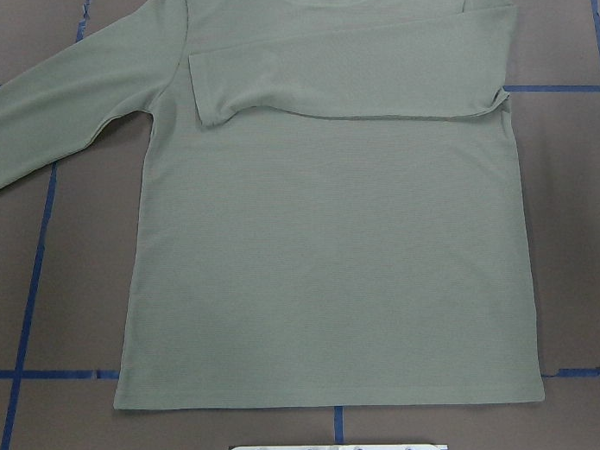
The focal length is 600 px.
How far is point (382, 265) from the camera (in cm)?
80.1
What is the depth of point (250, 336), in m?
0.768
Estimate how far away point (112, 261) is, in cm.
79.9
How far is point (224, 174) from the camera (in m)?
0.849
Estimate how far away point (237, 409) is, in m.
0.738
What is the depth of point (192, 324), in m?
0.774
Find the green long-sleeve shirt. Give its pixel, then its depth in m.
(325, 197), 0.834 m
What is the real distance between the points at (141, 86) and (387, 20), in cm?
38.1
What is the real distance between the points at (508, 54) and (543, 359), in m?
0.440
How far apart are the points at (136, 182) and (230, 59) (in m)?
0.227
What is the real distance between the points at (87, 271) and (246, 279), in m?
0.210
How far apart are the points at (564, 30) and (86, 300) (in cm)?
78.9
